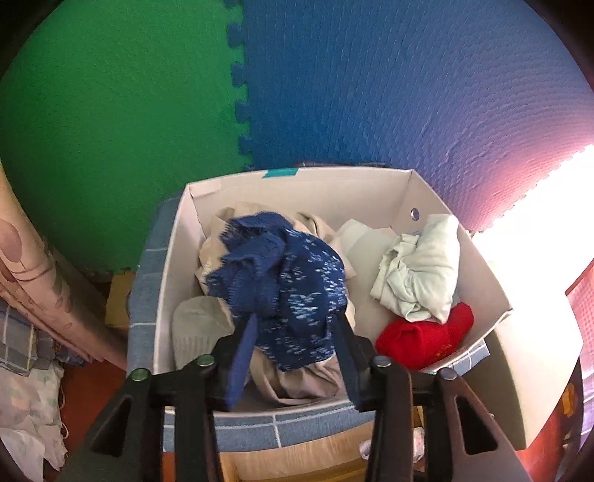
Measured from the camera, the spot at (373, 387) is seven centimetres away.
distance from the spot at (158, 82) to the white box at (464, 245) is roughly fifty centimetres
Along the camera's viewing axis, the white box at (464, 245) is twenty centimetres out.
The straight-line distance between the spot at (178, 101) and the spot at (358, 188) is thirty-four centimetres.
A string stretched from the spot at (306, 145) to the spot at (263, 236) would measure thirty-five centimetres.
